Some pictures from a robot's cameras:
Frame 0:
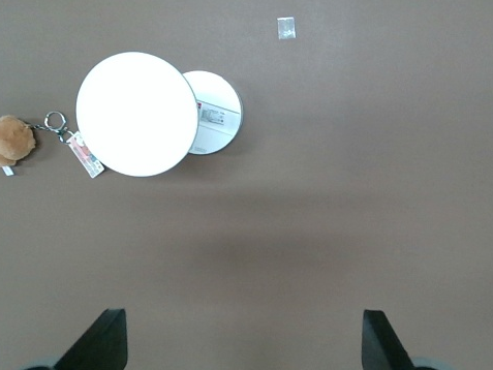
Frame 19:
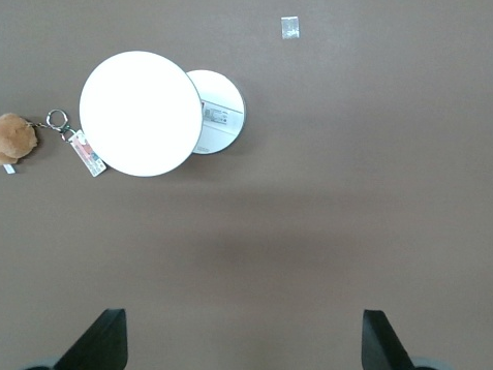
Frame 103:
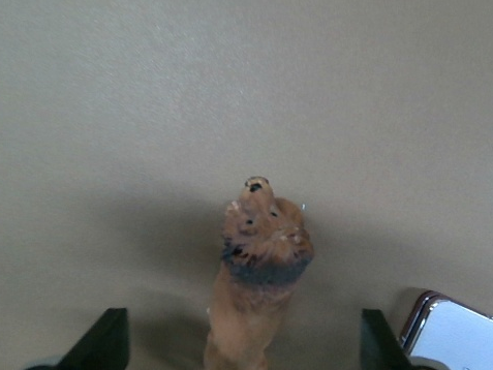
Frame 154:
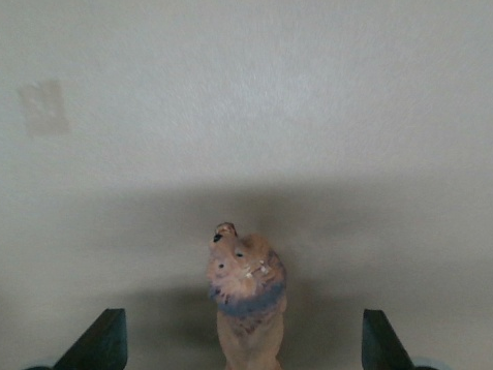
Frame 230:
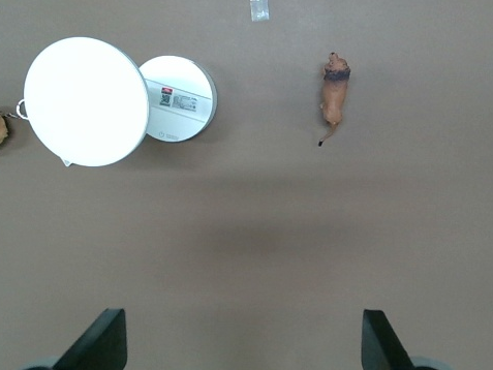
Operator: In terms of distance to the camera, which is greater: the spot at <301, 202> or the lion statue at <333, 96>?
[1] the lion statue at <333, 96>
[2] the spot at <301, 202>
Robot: 2
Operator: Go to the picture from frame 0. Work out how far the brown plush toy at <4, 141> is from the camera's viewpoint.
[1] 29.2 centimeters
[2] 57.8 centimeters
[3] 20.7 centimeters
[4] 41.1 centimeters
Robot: 2
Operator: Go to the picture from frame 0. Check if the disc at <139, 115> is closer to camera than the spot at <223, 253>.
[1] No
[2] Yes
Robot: 2
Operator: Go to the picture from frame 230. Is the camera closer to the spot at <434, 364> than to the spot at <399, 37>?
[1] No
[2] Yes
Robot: 1
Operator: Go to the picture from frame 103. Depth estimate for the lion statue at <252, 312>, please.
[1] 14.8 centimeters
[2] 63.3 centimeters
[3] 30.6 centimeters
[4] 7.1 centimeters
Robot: 1
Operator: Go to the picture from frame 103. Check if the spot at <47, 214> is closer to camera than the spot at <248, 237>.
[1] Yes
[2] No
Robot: 2
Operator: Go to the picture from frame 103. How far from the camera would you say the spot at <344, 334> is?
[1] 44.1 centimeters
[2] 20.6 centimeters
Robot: 2
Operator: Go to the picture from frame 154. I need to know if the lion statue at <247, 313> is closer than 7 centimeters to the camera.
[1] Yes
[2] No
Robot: 2
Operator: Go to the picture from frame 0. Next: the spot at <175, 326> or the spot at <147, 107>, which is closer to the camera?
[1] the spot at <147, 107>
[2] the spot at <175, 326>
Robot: 1
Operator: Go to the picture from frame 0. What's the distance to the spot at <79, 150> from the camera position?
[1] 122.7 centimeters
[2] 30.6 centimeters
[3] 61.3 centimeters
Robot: 3
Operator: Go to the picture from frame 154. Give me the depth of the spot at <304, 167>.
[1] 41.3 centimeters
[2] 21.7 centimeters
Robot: 2
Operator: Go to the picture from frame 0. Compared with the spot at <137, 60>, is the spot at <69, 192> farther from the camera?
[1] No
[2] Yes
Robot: 2
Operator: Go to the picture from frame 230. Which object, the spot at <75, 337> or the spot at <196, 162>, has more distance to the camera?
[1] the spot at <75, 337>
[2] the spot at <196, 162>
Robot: 1
